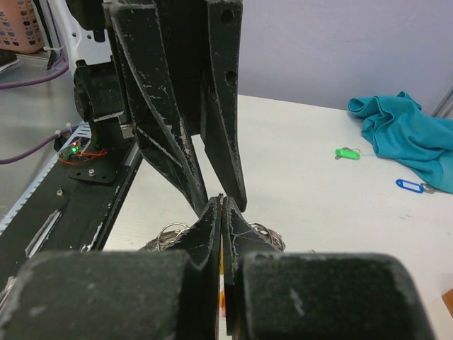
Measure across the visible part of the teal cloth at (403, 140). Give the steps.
Physical span ≈ 12.2 cm
Endpoints: (393, 160), (421, 110)
Apparent span = sqrt((421 - 393)^2 + (160 - 110)^2) = 57 px
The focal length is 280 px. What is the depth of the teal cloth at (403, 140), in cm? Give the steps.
Depth = focal length * physical span / apparent span = 280 * 12.2 / 57 = 59.9 cm
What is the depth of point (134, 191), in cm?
42.7
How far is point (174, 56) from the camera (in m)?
0.161
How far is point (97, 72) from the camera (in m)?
0.375
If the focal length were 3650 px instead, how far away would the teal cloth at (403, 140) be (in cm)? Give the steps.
Depth = focal length * physical span / apparent span = 3650 * 12.2 / 57 = 781.2 cm
